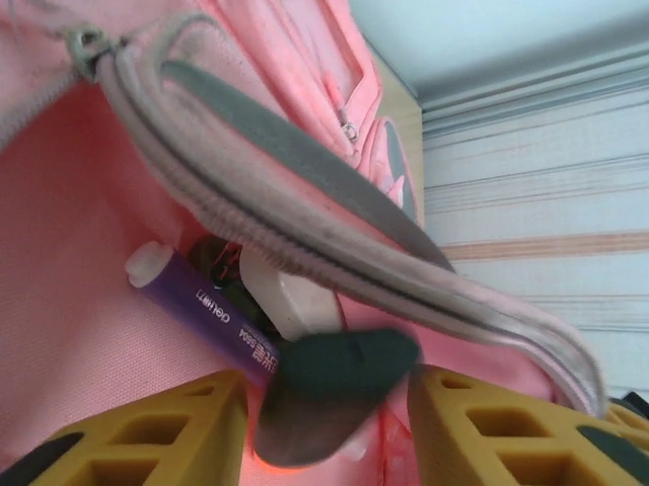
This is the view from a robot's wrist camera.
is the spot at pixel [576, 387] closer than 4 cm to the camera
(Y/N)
N
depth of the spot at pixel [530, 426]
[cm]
about 6.8 cm
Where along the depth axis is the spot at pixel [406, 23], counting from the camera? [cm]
about 57.2 cm
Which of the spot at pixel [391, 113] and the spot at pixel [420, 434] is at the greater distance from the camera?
the spot at pixel [391, 113]
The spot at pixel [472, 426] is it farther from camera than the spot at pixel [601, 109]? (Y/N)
N
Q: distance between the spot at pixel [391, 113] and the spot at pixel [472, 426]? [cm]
about 53.1 cm
